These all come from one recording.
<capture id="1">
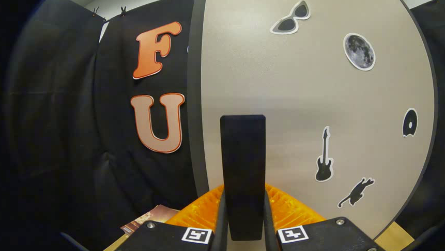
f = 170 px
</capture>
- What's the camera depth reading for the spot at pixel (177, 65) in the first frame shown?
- About 0.658 m.
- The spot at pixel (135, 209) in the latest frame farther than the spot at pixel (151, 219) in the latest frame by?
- About 0.254 m.
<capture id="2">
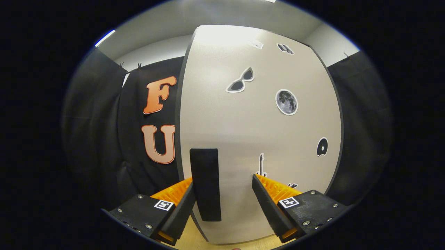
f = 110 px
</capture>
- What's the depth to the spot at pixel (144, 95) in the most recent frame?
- About 0.715 m.
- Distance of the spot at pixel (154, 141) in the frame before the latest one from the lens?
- About 0.724 m.
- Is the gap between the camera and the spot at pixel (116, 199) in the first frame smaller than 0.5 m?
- No.
